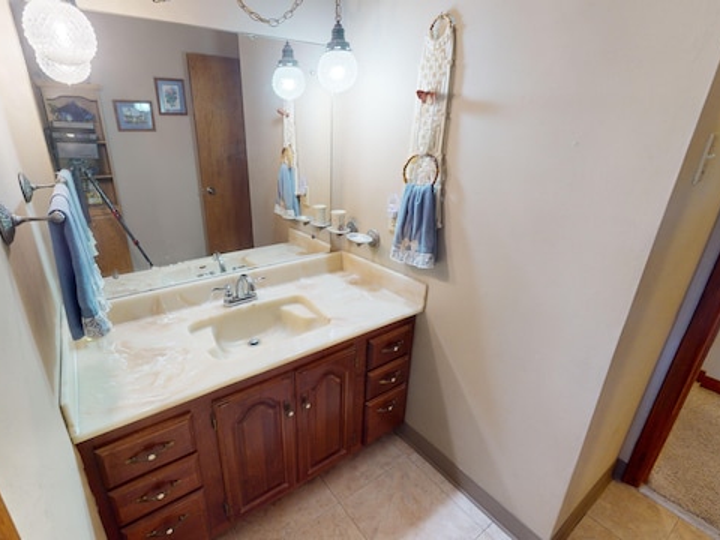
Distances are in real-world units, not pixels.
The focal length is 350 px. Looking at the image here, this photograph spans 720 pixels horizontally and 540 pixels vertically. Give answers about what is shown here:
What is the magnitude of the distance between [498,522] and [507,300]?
97 cm

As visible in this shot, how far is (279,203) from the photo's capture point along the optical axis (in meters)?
1.77

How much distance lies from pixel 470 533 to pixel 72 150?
7.02ft

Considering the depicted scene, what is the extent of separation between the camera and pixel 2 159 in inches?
28.2

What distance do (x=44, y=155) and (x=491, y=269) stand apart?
164 cm

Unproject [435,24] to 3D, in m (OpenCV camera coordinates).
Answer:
(0.26, -0.88, 1.30)

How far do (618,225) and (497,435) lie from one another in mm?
896

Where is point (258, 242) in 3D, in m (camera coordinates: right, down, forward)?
(-0.53, -0.14, 1.75)

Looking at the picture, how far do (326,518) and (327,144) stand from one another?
1.74m

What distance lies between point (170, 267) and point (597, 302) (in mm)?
1588

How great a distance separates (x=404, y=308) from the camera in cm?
163

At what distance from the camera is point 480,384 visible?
1.48 metres

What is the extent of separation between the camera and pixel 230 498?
1.24 m

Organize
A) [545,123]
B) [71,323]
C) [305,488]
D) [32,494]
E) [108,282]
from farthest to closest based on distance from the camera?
[305,488], [108,282], [545,123], [71,323], [32,494]

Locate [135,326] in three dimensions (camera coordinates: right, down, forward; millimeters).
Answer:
(-917, 228, 1329)

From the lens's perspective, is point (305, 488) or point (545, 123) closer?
point (545, 123)

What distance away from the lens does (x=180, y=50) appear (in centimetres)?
128

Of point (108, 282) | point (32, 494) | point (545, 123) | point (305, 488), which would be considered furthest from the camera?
point (305, 488)

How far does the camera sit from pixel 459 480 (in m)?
1.66

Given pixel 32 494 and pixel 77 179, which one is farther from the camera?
pixel 77 179

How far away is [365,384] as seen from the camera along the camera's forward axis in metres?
1.59

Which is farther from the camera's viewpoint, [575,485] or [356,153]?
[356,153]

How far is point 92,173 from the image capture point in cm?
121
